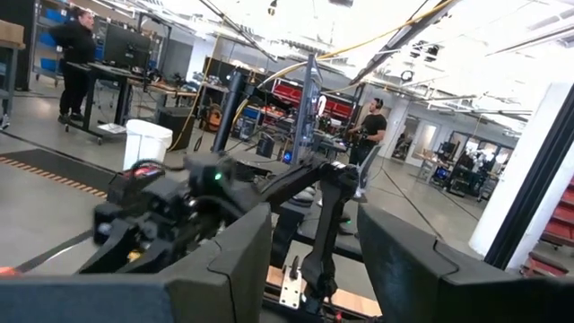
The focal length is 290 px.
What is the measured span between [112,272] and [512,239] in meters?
0.76

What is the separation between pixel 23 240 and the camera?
182.1 cm

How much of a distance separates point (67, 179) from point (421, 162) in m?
5.54

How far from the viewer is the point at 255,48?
5247 mm

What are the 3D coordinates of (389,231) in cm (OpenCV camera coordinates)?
(2.7, 1.8, 7.9)

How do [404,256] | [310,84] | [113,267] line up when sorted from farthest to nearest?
[310,84] > [113,267] > [404,256]

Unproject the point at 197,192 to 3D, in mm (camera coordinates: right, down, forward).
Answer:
(-129, 40, 408)

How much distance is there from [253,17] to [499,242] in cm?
526.1

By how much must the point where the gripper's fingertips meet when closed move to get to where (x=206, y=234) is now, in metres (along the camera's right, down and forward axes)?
(-0.132, 0.084, 0.317)

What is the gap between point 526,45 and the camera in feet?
11.61

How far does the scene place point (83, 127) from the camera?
365.0cm

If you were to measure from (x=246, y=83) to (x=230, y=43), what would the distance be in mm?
4662

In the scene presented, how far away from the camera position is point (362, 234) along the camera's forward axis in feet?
0.32

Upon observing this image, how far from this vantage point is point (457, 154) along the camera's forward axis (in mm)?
5553

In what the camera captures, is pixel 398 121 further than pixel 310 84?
Yes

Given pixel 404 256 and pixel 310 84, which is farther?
pixel 310 84

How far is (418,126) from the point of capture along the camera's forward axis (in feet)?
18.24

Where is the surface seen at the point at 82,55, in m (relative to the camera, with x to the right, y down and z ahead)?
(-2.643, -1.388, 3.657)

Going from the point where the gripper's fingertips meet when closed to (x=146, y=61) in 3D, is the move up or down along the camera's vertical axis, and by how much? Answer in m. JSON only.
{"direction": "up", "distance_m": 1.386}

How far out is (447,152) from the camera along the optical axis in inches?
219.47

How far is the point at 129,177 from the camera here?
86.85 inches

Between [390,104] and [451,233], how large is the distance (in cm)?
255.7

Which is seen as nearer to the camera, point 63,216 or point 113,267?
point 113,267

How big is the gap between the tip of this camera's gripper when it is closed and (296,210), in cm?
95.2

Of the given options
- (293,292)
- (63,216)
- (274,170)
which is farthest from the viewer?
(63,216)

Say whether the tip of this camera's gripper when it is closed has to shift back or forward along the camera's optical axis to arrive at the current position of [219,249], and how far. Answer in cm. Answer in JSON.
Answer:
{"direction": "back", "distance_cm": 4.2}

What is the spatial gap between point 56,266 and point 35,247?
0.800 ft
